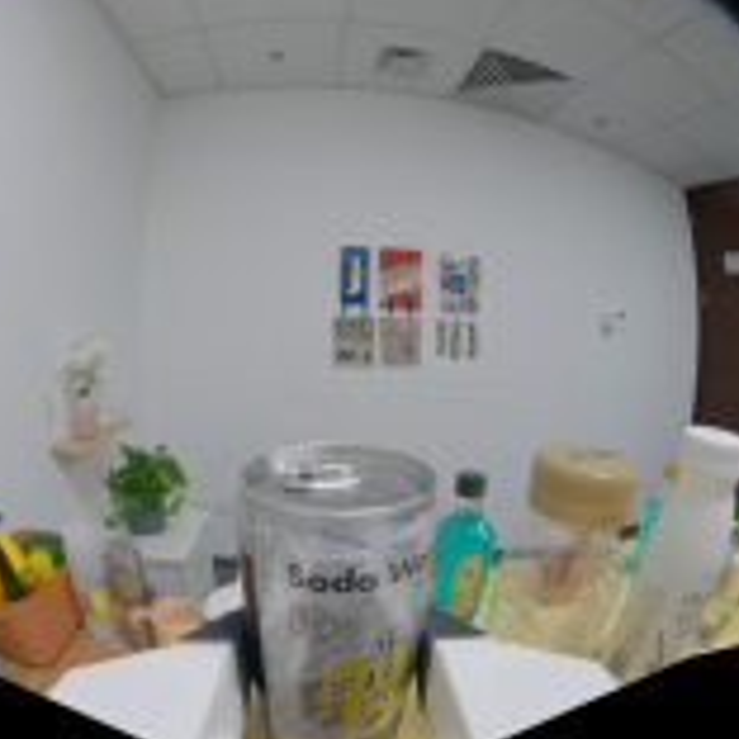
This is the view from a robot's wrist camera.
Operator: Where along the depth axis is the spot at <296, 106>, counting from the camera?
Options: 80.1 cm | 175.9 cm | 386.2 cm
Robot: 175.9 cm
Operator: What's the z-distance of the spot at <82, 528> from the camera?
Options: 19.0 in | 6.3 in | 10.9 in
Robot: 19.0 in
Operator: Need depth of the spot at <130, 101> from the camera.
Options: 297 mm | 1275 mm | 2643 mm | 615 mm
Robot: 1275 mm
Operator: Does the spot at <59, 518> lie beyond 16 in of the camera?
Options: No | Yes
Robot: Yes
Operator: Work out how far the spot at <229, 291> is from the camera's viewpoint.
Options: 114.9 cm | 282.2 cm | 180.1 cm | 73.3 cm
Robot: 180.1 cm
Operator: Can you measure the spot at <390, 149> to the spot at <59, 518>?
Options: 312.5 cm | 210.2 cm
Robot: 210.2 cm
